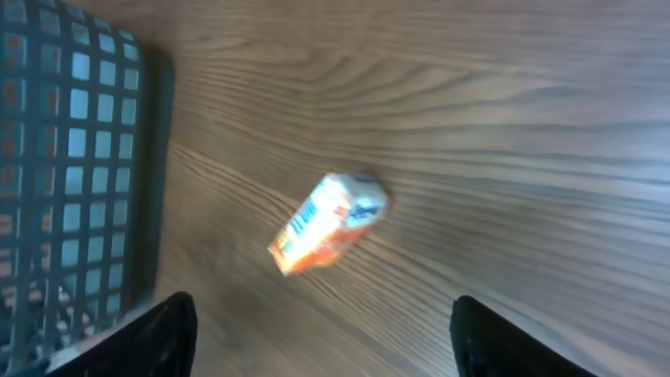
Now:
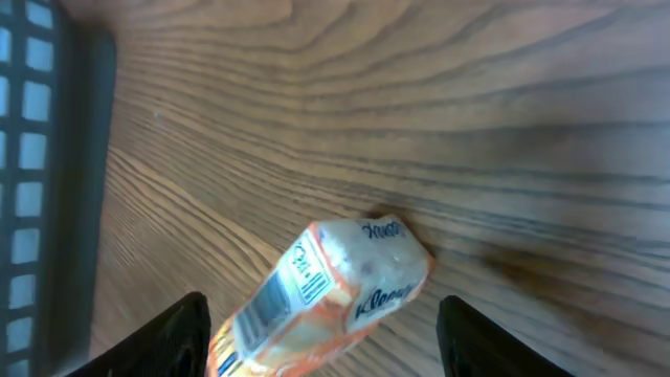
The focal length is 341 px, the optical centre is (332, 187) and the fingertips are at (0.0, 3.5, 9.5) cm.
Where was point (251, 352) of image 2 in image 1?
[299, 238]
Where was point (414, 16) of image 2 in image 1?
[378, 67]
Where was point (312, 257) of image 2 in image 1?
[327, 189]
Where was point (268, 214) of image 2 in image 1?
[296, 182]
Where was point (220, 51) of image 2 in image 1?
[259, 78]
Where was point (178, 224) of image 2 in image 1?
[230, 193]
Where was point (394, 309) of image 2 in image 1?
[371, 222]
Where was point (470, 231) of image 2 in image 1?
[411, 182]
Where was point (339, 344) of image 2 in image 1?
[341, 234]
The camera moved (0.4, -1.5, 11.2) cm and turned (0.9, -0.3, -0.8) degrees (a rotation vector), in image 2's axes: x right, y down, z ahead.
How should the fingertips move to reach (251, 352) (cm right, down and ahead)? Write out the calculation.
In image 1: (299, 238)
Lens distortion: small
Without the rotation = (299, 238) rotated by (-0.9, 0.3, 0.8) degrees = (300, 243)
Disparity in y = 243 - 352 = -109 px
Pixels from centre = 243 - 187 = 56 px
Depth = (focal length * move down - pixels from centre * move ahead) / disparity = (341 * (-1.5) - 56 * 11.2) / (-109) = (-511.5 - 627.2) / (-109) = -1138.7 / (-109) = 10.4 cm
Right of the camera = (x - centre x) * depth / focal length = (251 - 332) * 10.4 / 341 = -2.5 cm
Down from the camera = (y - centre y) * depth / focal length = (352 - 187) * 10.4 / 341 = 5.0 cm
From the fingertips = (right, down, depth) - fingertips = (-2.5, 5.0, 10.4) - (0.0, 3.5, 9.5) = (-2.5, 1.5, 0.9) cm
Is that point where the fingertips would close? no
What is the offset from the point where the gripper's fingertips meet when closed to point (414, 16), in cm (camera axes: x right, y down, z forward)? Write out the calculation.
In image 1: (378, 67)
Lens distortion: small
Without the rotation = (378, 67) rotated by (-0.9, 0.3, 0.8) degrees = (381, 74)
Disparity in y = 74 - 16 = 58 px
Pixels from centre = 74 - 187 = -113 px
Depth = (focal length * move down - pixels from centre * move ahead) / disparity = (341 * (-1.5) - (-113) * 11.2) / 58 = (-511.5 - (-1265.6)) / 58 = 754.1 / 58 = 13.0 cm
Right of the camera = (x - centre x) * depth / focal length = (414 - 332) * 13.0 / 341 = 3.1 cm
Down from the camera = (y - centre y) * depth / focal length = (16 - 187) * 13.0 / 341 = -6.5 cm
From the fingertips = (right, down, depth) - fingertips = (3.1, -6.5, 13.0) - (0.0, 3.5, 9.5) = (3.1, -10.0, 3.5) cm
Is that point where the fingertips would close? no
